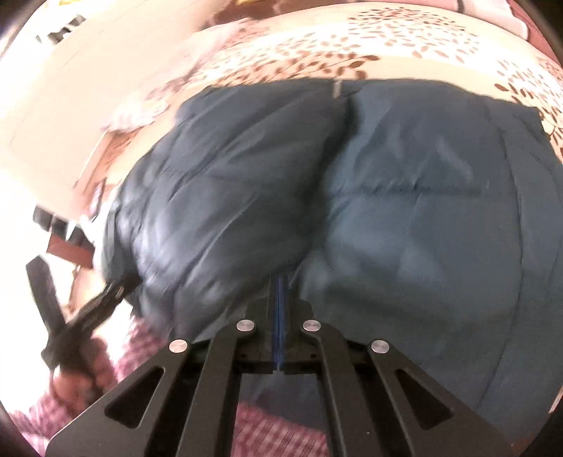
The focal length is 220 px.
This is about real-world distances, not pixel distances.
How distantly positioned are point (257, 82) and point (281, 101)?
0.231 metres

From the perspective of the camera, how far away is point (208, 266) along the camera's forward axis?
14.6 centimetres

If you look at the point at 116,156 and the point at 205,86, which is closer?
the point at 205,86

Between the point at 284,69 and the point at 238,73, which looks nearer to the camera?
the point at 284,69

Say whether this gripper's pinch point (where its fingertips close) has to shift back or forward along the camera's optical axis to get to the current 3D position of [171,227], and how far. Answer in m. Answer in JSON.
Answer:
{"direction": "forward", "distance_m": 0.040}

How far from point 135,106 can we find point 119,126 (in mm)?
126

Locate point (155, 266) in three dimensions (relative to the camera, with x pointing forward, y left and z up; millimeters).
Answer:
(176, 116, -33)

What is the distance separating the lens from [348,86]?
18.2 centimetres

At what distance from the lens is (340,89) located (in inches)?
7.24

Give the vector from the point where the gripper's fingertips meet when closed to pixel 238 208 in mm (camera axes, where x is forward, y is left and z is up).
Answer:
(25, 31, 53)

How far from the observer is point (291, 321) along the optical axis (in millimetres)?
82

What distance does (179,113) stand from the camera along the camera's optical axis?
0.225 m

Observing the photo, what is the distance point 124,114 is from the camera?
0.518 meters

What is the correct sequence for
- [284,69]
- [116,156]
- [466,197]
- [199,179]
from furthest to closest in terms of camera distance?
[116,156] → [284,69] → [199,179] → [466,197]

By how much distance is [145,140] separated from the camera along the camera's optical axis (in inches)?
18.36

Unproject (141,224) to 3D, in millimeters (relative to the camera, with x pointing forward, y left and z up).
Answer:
(196, 147, 7)

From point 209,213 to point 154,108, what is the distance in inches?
22.97

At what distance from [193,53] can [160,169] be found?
69.9 cm

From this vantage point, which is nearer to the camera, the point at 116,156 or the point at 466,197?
the point at 466,197

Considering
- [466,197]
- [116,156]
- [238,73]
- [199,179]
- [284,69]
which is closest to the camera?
[466,197]

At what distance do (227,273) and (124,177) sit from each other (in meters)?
0.509

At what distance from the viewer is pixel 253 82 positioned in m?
0.348

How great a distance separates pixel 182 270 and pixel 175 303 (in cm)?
3.4

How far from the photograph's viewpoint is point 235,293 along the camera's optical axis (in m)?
0.142

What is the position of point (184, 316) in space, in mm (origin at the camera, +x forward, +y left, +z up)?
(155, 78, -69)

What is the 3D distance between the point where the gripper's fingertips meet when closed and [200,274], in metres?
0.062

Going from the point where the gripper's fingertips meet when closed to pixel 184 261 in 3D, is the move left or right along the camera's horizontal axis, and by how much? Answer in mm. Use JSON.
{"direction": "left", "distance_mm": 76}
